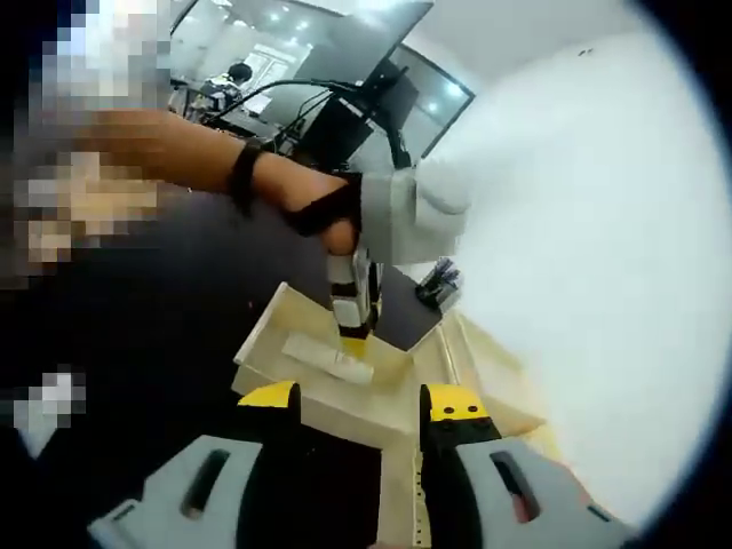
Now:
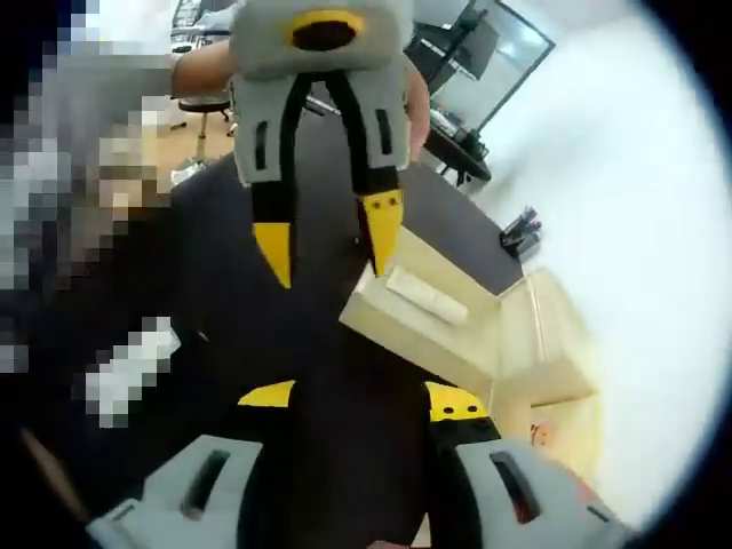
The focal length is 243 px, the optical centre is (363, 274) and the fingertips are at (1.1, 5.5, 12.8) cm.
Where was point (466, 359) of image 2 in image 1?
[375, 420]
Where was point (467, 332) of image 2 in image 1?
[376, 392]
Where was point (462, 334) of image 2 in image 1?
[371, 395]
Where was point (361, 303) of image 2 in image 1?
[246, 370]
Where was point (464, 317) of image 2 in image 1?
[371, 377]
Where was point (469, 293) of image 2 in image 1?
[373, 351]
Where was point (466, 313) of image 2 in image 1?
[372, 373]
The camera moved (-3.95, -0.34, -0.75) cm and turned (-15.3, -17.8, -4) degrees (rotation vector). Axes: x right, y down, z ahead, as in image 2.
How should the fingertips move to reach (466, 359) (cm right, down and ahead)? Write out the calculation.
In image 1: (375, 420)
Lens distortion: too large to triangulate
Depth ≈ 22.0 cm
Right of the camera ≈ 10.5 cm
Down from the camera ≈ 8.7 cm
Offset = (right, down, depth) − fingertips = (10.5, 8.7, 22.0) − (1.1, 5.5, 12.8) = (9.4, 3.2, 9.2) cm
Would closing now pinch that exact spot? no
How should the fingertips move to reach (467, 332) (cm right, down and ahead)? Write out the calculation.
In image 1: (376, 392)
Lens distortion: too large to triangulate
Depth ≈ 31.3 cm
Right of the camera ≈ 14.7 cm
Down from the camera ≈ 8.2 cm
Offset = (right, down, depth) − fingertips = (14.7, 8.2, 31.3) − (1.1, 5.5, 12.8) = (13.6, 2.7, 18.5) cm
Would closing now pinch that exact spot? no
